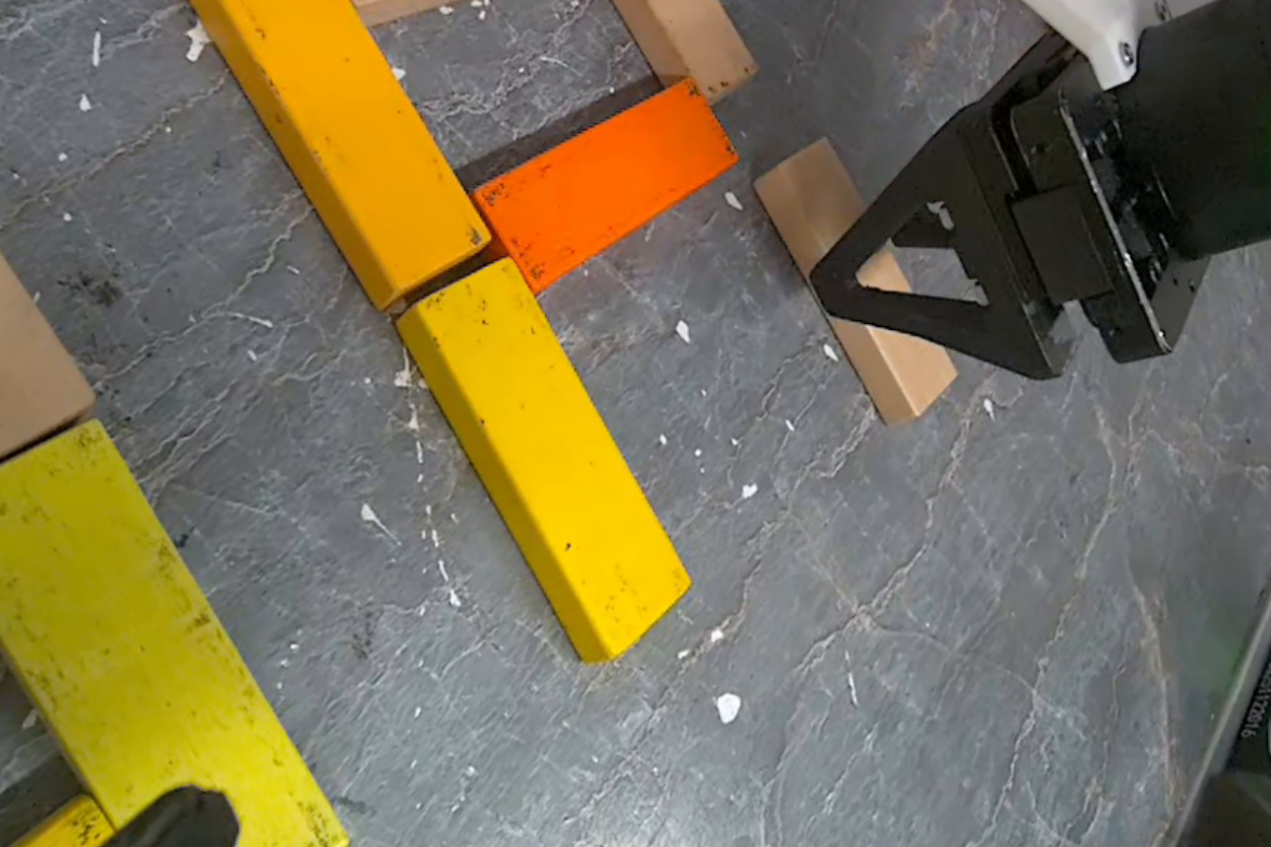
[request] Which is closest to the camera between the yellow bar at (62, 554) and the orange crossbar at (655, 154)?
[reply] the yellow bar
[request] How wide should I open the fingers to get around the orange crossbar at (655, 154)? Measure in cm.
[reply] 2.9 cm
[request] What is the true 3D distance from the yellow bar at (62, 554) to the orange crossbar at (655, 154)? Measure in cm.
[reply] 17.0 cm
